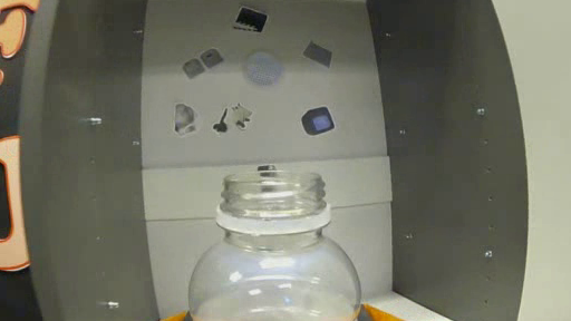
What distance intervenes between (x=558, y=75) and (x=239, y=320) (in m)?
0.291

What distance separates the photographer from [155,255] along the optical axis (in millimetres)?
452

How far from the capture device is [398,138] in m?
0.503

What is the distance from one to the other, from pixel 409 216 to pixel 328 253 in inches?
15.36

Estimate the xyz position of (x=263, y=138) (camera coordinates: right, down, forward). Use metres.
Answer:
(-0.030, -0.034, 0.503)

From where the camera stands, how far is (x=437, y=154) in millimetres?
413

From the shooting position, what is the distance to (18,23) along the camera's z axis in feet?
1.979

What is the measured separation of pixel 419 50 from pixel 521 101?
0.194m

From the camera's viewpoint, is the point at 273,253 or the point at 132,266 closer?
the point at 273,253

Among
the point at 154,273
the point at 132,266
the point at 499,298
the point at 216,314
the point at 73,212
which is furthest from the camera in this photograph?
the point at 154,273

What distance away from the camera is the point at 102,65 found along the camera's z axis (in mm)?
280

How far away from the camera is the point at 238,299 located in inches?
4.34

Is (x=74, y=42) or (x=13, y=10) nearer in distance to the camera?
(x=74, y=42)

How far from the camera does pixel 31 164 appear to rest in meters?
0.162

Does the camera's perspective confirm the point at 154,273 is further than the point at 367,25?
No

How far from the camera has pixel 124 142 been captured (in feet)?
1.204

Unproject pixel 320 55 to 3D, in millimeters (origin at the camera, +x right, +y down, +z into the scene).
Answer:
(54, -184, 535)

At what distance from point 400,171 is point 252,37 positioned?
0.313 metres

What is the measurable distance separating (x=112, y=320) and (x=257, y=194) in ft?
0.747

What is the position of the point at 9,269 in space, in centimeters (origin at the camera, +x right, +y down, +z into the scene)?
(-56.9, 26.0, 55.3)

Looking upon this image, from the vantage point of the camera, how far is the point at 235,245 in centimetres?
12.0

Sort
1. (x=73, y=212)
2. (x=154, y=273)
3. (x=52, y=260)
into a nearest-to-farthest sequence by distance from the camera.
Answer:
(x=52, y=260) < (x=73, y=212) < (x=154, y=273)

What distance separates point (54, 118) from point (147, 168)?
0.286m
